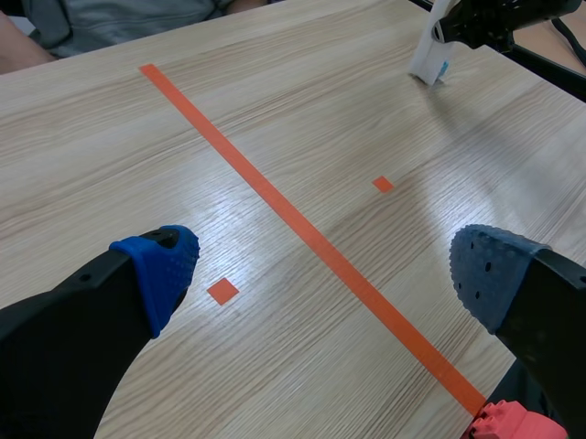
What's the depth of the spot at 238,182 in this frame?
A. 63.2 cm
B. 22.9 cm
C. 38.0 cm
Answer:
C
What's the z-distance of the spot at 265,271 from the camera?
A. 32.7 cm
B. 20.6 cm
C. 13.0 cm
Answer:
A
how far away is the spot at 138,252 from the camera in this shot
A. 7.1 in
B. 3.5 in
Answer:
B
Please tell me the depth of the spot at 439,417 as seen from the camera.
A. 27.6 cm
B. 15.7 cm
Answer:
A
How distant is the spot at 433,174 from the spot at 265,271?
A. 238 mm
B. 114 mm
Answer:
A
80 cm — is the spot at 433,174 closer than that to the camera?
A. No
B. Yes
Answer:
B
